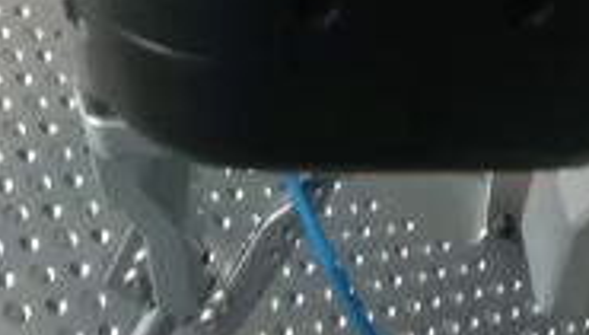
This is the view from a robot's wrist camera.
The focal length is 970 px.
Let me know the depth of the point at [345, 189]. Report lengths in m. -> ~0.453 meters.
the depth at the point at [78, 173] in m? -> ~0.384 meters.
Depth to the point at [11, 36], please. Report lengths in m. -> ~0.423 meters.
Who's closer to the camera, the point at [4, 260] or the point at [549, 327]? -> The point at [4, 260].
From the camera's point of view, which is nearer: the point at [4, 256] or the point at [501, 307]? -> The point at [4, 256].
